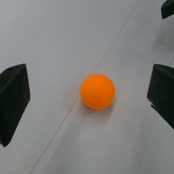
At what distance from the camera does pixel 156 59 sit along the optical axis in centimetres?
24.1

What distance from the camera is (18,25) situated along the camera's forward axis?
249mm

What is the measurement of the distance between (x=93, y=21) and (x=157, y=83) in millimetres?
208

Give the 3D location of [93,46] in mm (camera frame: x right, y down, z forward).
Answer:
(9, -63, 242)

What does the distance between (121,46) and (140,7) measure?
11.5cm

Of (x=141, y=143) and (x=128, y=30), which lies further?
(x=128, y=30)

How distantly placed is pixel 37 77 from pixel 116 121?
0.115 meters

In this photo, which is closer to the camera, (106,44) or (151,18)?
(106,44)

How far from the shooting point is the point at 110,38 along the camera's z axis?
0.255 meters

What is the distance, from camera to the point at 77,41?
24.4 cm

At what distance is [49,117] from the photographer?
0.591 ft

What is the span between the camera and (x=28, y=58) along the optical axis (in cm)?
21.9

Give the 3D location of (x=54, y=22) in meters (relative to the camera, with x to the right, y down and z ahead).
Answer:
(-0.055, -0.109, 0.262)

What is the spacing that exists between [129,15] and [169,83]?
239 millimetres

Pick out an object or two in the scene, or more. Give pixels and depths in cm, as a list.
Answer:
- orange ball (97, 90): 16.2 cm

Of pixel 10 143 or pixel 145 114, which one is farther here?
pixel 145 114

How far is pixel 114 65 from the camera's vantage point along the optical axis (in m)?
0.227

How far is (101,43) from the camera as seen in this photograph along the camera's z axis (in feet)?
0.810
